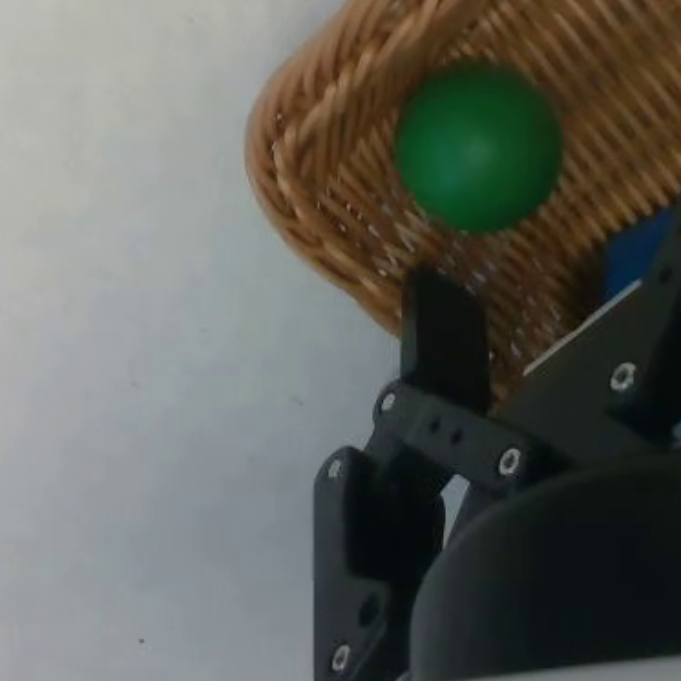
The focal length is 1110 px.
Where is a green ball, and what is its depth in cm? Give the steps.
Position in the image: (481, 148)
Edges: (478, 61), (478, 232)
Apparent size = 232 - 61 = 171 px
Physical size ≈ 4.4 cm
Depth = focal length × physical size / apparent size = 1110 × 4.4 / 171 = 28.6 cm
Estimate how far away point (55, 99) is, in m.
0.33
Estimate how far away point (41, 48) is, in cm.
31.7
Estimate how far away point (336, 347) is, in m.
0.38
